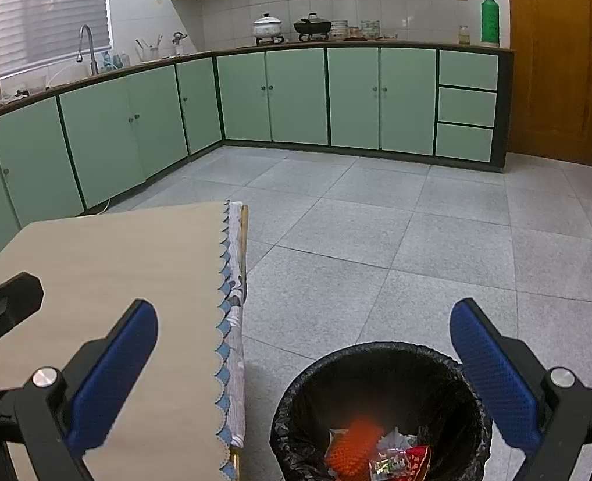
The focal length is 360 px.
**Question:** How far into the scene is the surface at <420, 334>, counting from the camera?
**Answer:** 0.99m

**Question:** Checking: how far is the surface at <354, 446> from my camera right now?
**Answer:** 0.56m

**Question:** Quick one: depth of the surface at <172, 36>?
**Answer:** 2.54m

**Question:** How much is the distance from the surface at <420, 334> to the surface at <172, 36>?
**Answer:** 2.90m

